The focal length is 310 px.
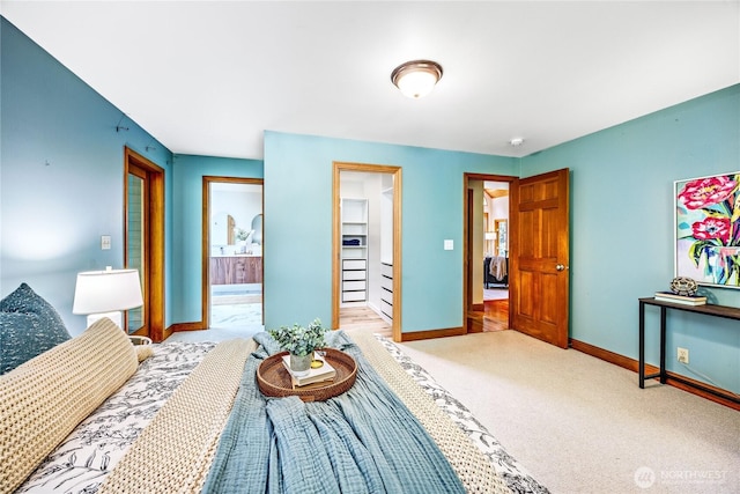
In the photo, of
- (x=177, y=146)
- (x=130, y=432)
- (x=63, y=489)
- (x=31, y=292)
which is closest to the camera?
(x=63, y=489)

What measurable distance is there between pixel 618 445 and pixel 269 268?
123 inches

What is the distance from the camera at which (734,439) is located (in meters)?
1.91

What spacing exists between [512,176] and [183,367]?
14.1 ft

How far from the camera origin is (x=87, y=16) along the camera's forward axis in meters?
1.59

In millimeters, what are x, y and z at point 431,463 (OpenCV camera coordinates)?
(170, 596, 848)

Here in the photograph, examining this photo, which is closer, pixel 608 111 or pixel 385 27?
pixel 385 27

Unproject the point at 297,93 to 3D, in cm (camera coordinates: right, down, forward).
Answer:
(-57, -121, 242)

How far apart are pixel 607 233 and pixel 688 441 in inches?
77.3

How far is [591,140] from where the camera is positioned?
3367mm

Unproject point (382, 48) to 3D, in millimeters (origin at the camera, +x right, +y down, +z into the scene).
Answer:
(73, -1193, 1846)

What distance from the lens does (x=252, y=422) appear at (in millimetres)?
1025

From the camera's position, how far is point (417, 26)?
1670 mm

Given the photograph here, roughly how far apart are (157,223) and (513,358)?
4.37 m

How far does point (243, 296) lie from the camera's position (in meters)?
6.82

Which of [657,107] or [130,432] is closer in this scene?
[130,432]

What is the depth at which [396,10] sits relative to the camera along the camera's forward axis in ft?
5.11

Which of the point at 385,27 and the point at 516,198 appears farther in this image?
the point at 516,198

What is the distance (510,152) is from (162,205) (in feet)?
14.6

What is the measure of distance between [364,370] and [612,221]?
3.19 metres

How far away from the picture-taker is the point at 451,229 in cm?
397

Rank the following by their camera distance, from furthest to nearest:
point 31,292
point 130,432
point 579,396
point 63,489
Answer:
point 579,396, point 31,292, point 130,432, point 63,489

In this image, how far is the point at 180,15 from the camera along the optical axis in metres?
1.58
